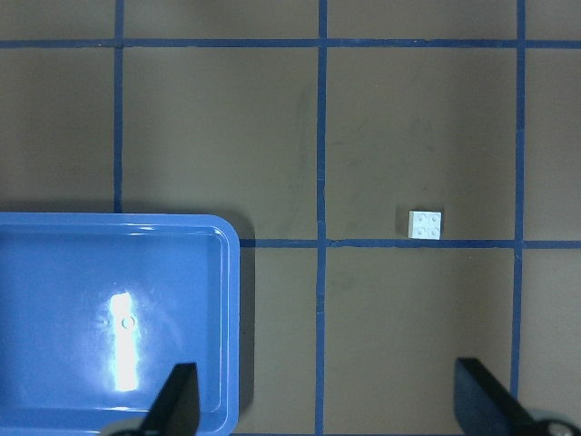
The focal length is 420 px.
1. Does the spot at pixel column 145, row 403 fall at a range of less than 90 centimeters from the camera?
Yes
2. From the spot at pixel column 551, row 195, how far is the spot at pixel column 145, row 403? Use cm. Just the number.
55.1
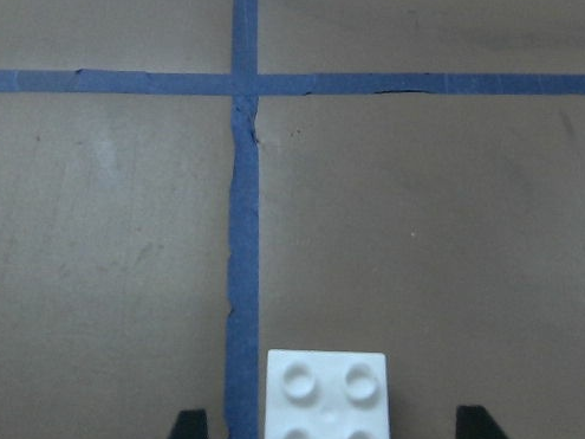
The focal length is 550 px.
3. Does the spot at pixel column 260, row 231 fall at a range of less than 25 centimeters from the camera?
Yes
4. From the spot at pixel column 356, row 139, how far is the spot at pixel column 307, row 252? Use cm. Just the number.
4.8
